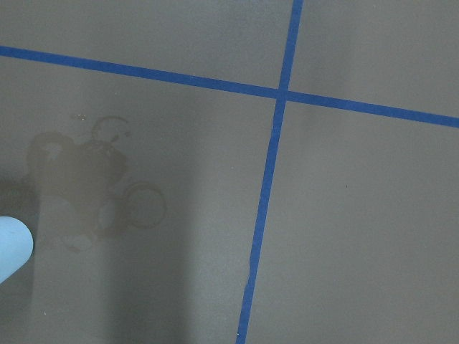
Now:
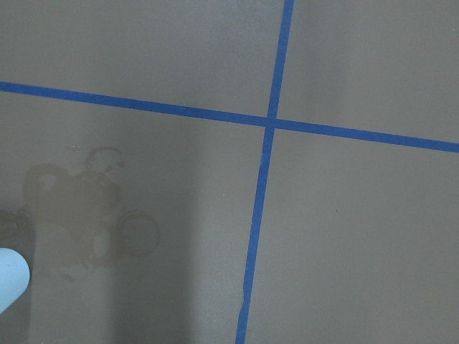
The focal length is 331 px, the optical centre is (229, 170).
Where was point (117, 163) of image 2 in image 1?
[124, 133]
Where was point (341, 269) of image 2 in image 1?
[349, 245]
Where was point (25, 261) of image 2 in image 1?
[28, 229]
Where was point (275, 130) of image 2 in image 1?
[286, 102]
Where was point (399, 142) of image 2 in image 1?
[412, 118]
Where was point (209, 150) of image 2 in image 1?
[218, 121]
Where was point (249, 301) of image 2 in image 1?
[255, 276]
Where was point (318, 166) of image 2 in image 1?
[329, 141]
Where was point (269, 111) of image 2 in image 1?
[280, 82]
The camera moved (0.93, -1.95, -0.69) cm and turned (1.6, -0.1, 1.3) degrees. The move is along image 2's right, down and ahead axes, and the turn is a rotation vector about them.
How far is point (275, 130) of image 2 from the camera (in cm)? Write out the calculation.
Same point in image 1: (286, 102)
Lens distortion: small
Corrected for the turn = (286, 102) rotated by (-1.6, 0.1, -1.3) degrees = (285, 110)
Parallax in y = 110 - 130 = -20 px
Pixels from centre = 110 - 170 = -60 px
Depth = (focal length * move down - pixels from centre * move ahead) / parallax = (331 * (-1.95) - (-60) * (-0.69)) / (-20) = (-645.45 - 41.4) / (-20) = -686.85 / (-20) = 34.3 cm
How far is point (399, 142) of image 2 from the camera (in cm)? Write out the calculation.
Same point in image 1: (412, 118)
Lens distortion: small
Corrected for the turn = (412, 118) rotated by (-1.6, 0.1, -1.3) degrees = (411, 123)
Parallax in y = 123 - 142 = -19 px
Pixels from centre = 123 - 170 = -47 px
Depth = (focal length * move down - pixels from centre * move ahead) / parallax = (331 * (-1.95) - (-47) * (-0.69)) / (-19) = (-645.45 - 32.43) / (-19) = -677.88 / (-19) = 35.7 cm
